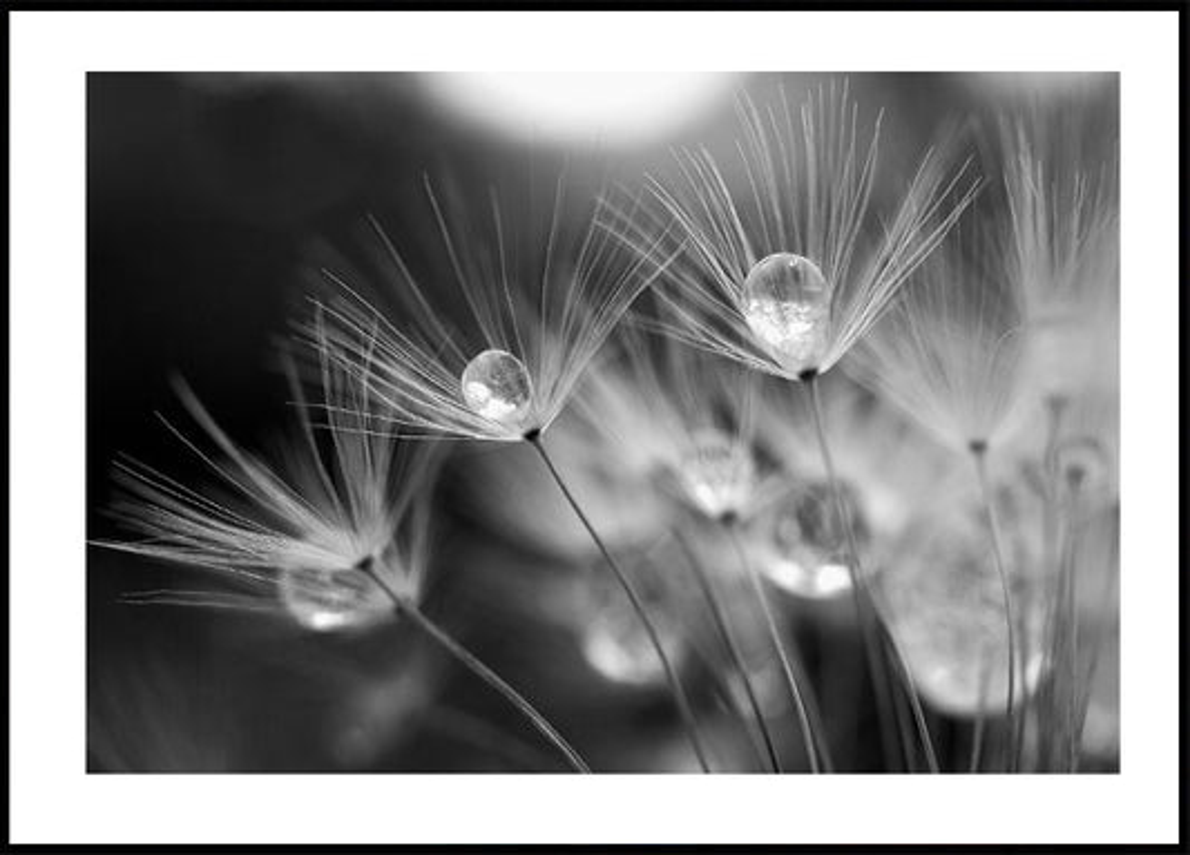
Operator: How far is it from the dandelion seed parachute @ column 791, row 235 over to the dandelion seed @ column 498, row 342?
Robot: 9 millimeters
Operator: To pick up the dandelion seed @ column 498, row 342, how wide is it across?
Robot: 8 millimeters
